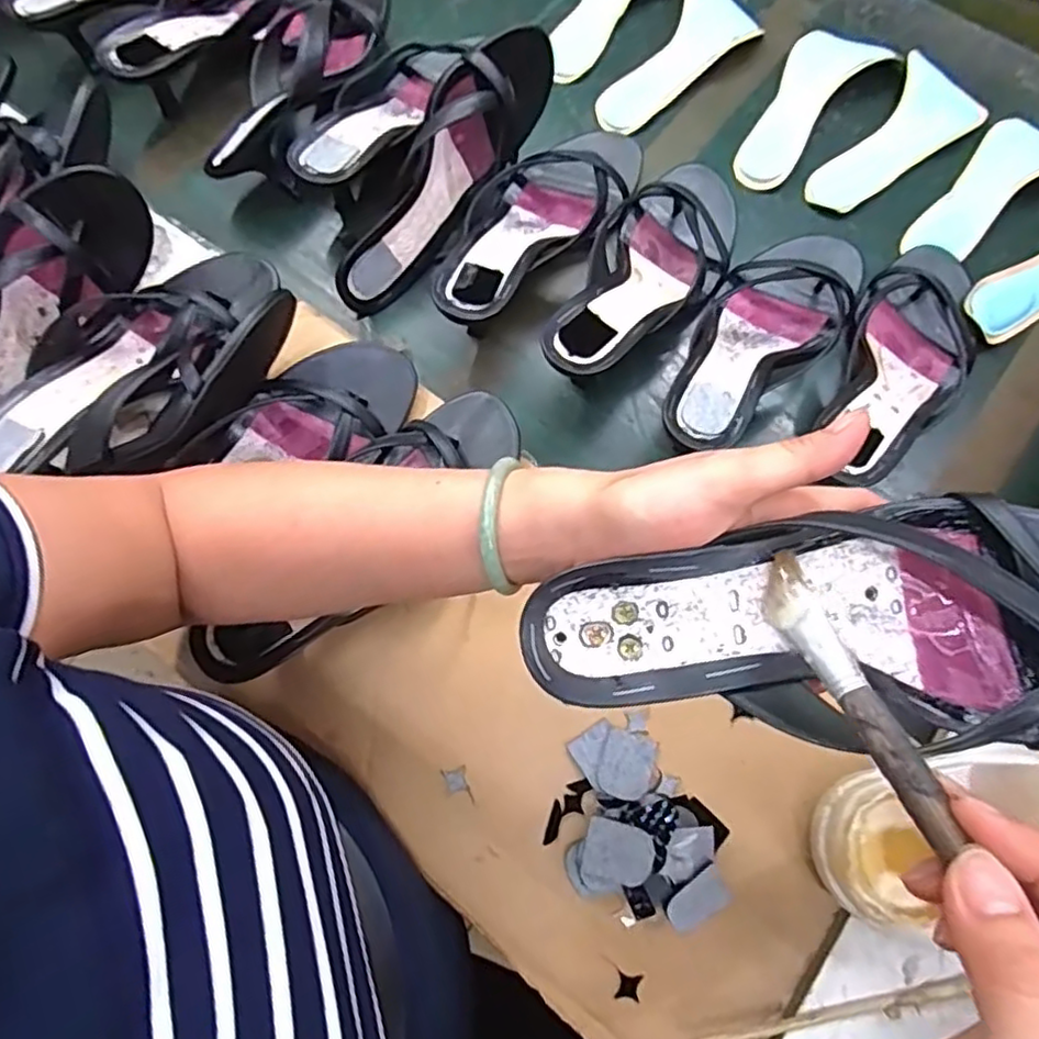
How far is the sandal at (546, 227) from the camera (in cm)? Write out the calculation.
Edge pixels: (435, 306), (634, 141)
Real span: about 19.7 cm
Span in the image = sqrt((634 - 435)^2 + (306 - 141)^2) = 259 px
Focal length: about 710 px
Distance from the camera = focal length * real span / span in the image = 710 * 19.7 / 259 = 54.0 cm
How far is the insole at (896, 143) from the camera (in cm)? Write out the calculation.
Edge pixels: (936, 66), (816, 207)
Real span: about 15.5 cm
Span in the image = sqrt((936 - 816)^2 + (207 - 66)^2) = 185 px
Distance from the camera = focal length * real span / span in the image = 710 * 15.5 / 185 = 59.5 cm
